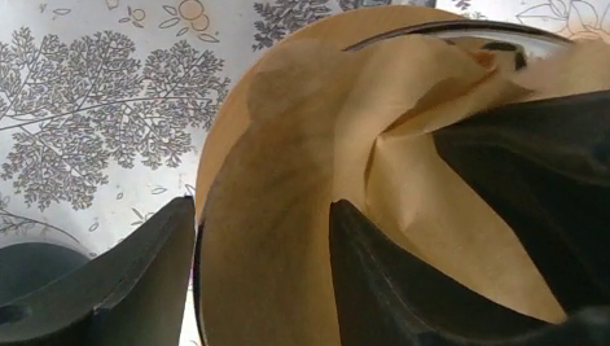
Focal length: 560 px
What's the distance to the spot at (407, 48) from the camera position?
130 mm
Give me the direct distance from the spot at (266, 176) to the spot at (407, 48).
45 mm
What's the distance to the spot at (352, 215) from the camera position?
129 mm
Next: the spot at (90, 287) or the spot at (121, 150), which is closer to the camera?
the spot at (90, 287)
